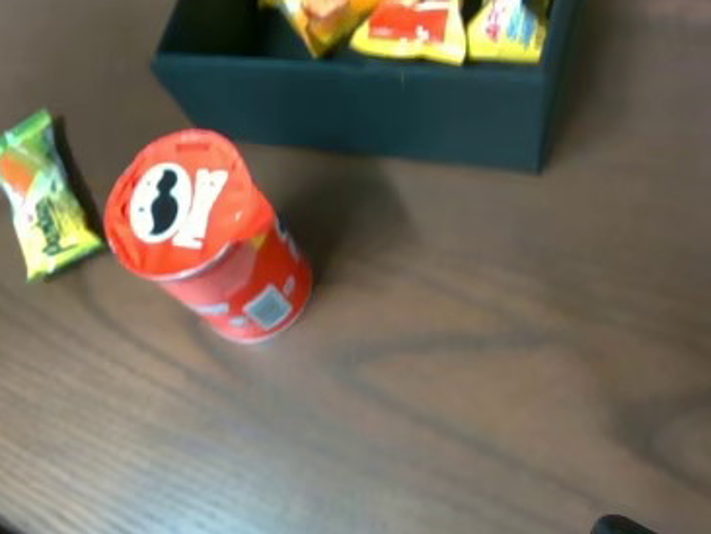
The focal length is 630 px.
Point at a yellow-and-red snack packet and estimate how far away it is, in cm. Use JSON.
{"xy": [415, 26], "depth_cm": 34.5}
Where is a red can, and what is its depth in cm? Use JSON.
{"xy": [199, 238], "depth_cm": 26.7}
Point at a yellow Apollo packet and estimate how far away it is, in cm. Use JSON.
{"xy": [511, 24], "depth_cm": 32.4}
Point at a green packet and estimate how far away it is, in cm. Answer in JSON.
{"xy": [61, 240], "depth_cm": 39.9}
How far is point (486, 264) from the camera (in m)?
0.322
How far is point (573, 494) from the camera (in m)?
0.279
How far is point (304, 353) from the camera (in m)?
0.341
